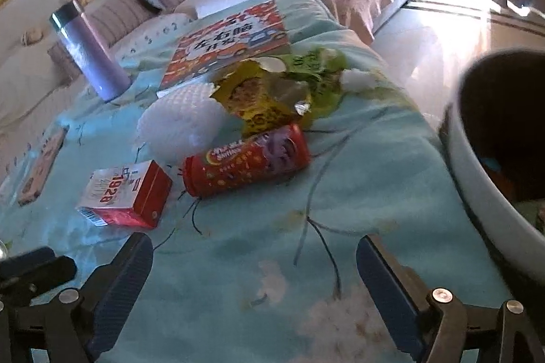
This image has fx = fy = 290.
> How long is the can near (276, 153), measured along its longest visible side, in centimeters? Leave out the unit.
9.2
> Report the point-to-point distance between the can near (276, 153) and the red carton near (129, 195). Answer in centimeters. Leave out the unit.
12.0
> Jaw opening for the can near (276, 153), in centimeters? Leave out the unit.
3.0
